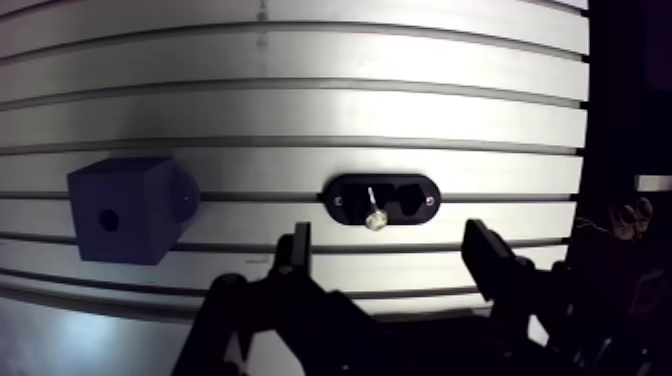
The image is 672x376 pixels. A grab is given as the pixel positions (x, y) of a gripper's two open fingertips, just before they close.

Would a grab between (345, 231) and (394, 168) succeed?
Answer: Yes

